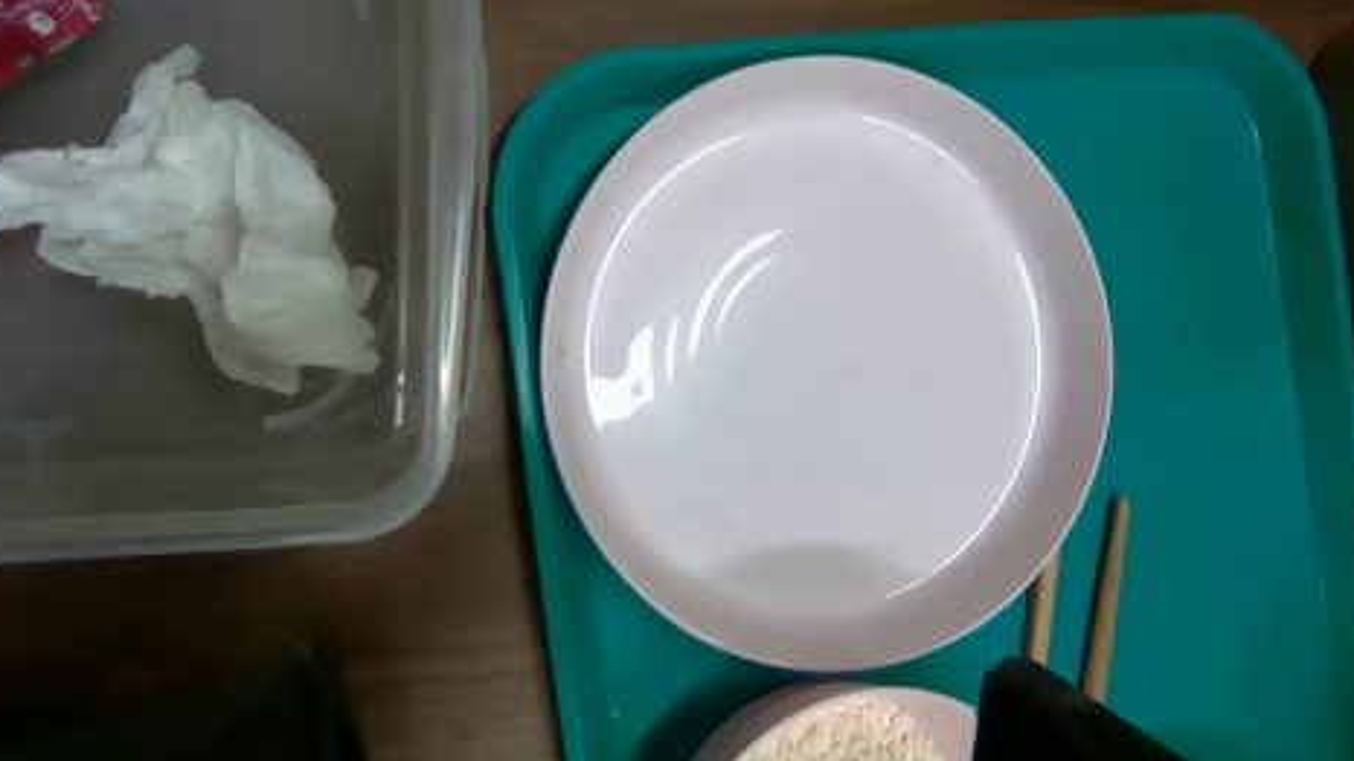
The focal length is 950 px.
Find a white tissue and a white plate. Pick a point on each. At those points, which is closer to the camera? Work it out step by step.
White tissue: at (184, 210), depth ≈ 22.6 cm
White plate: at (832, 338), depth ≈ 30.3 cm
Compare the depths: 22.6 < 30.3
Answer: white tissue
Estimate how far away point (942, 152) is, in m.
0.305
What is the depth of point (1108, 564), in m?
0.328
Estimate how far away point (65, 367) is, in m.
0.254
